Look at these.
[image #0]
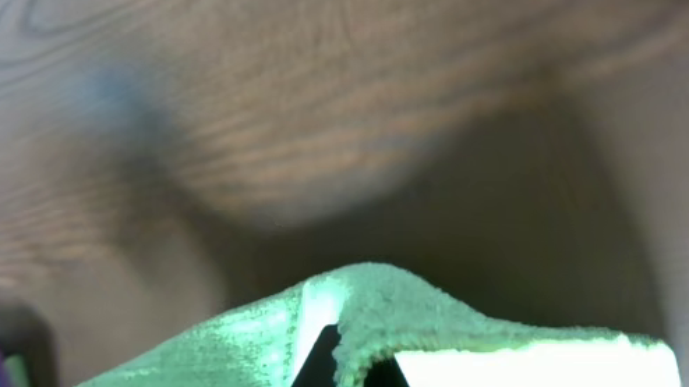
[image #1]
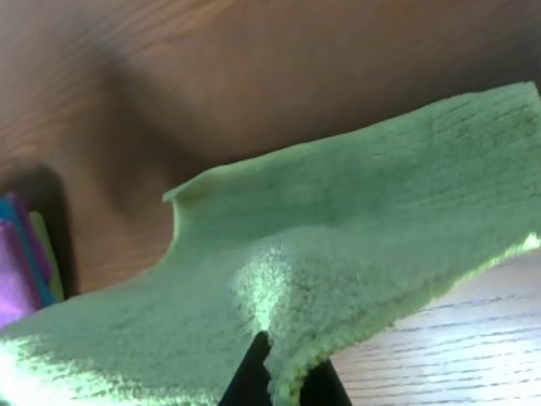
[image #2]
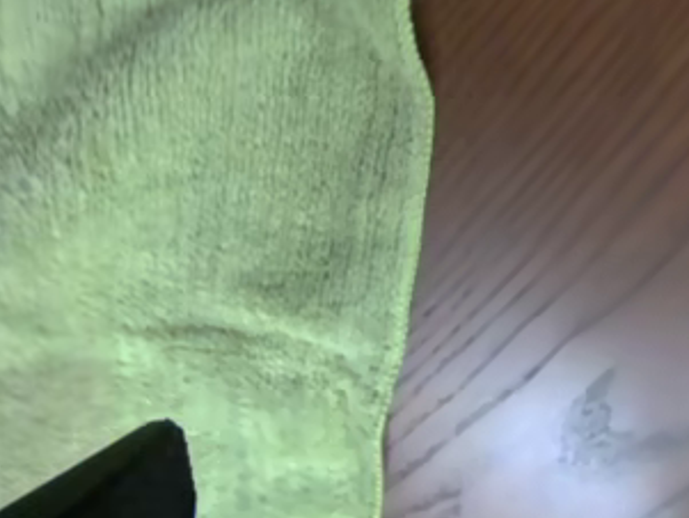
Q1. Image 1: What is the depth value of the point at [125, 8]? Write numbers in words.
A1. Forty-five centimetres

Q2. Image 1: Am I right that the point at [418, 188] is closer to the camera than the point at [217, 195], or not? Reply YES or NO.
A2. YES

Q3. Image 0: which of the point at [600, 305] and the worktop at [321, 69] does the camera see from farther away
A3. The worktop at [321, 69]

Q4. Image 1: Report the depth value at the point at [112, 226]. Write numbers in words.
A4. Forty-nine centimetres

